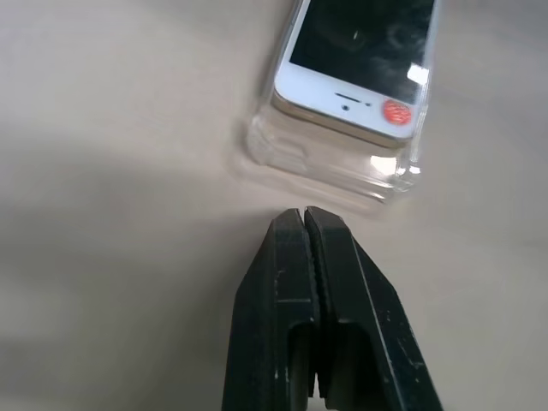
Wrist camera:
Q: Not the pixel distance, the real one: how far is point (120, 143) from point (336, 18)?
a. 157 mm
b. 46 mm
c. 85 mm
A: c
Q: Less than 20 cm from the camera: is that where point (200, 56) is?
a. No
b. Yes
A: b
